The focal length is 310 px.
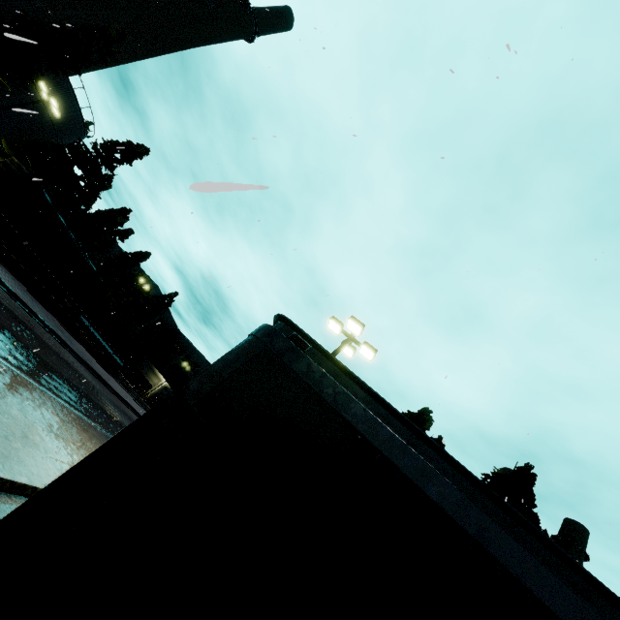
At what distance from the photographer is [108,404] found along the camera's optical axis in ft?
77.7

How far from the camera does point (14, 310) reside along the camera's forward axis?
17188mm

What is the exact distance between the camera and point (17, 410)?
8.12m

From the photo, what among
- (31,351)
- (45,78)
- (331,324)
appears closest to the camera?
(331,324)

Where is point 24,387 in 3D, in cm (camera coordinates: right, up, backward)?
(-888, -243, -965)

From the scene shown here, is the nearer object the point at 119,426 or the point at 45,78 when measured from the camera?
the point at 119,426

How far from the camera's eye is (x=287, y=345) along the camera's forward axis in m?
1.63

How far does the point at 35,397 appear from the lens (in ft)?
32.4

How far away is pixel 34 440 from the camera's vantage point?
778 cm

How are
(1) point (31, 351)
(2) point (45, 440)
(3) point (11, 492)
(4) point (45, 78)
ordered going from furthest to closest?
(4) point (45, 78) > (1) point (31, 351) > (2) point (45, 440) > (3) point (11, 492)

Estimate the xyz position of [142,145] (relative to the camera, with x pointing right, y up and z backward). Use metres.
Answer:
(-19.36, 19.02, -35.91)

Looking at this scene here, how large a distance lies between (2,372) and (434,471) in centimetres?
1215

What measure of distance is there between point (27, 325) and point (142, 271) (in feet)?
185

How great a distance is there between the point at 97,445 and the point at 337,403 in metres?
14.7

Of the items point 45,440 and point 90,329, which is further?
point 90,329

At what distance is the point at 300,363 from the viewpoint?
1573 millimetres

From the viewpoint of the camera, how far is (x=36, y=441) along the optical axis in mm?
7836

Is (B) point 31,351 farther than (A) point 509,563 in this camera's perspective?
Yes

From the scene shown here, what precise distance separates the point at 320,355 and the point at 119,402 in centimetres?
3493

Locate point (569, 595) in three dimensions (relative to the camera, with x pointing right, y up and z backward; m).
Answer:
(0.91, -1.00, -1.09)

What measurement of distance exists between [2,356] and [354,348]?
12943 millimetres

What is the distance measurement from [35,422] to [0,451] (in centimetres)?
284

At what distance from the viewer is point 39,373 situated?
43.4ft
